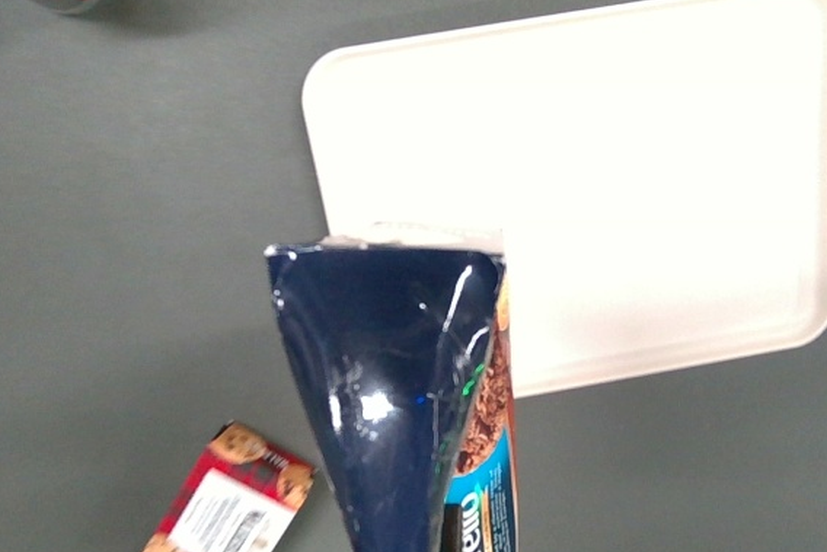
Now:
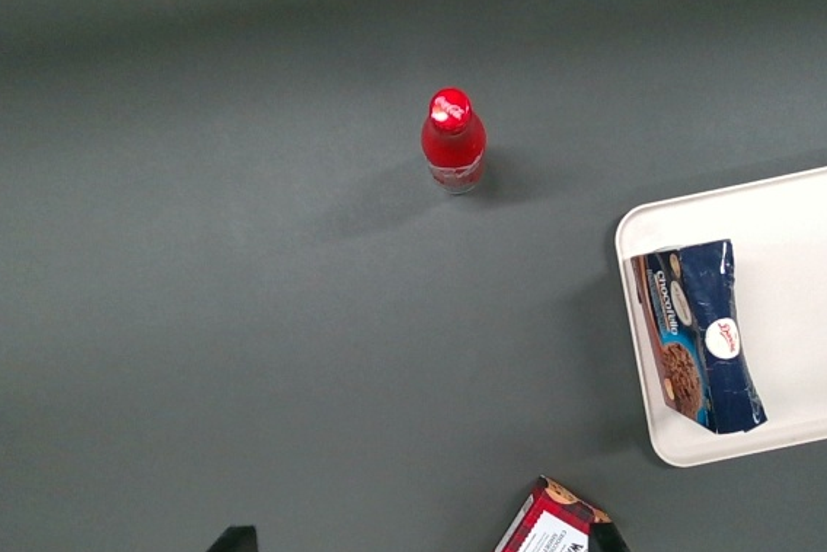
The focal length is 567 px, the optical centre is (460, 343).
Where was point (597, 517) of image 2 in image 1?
[288, 479]
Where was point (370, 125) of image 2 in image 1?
out of view
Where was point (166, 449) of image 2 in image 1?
out of view
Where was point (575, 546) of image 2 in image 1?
[255, 514]
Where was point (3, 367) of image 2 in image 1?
out of view
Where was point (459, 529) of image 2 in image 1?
[133, 482]
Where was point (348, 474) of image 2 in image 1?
out of view
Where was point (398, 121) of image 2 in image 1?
out of view
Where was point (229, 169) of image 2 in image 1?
out of view
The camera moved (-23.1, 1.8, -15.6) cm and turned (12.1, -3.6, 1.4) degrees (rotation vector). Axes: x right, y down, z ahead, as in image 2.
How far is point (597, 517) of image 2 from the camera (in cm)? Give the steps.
Match in image 1: (288, 479)
Lens distortion: small
Corrected for the turn = (288, 479) rotated by (-12.1, 3.6, -1.4) degrees = (320, 615)
Disparity in x = 320 − 597 = -277 px
Pixels from centre = 320 − 460 = -140 px
Depth = (focal length × move right − pixels from centre × move ahead) / disparity = (567 × (-23.1) − (-140) × (-15.6)) / (-277) = (-13097.7 − 2184) / (-277) = -15281.7 / (-277) = 55.2 cm
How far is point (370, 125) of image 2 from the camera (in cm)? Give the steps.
Match in image 1: out of view, so can't triangulate
Depth by eye ≈ 55.2 cm
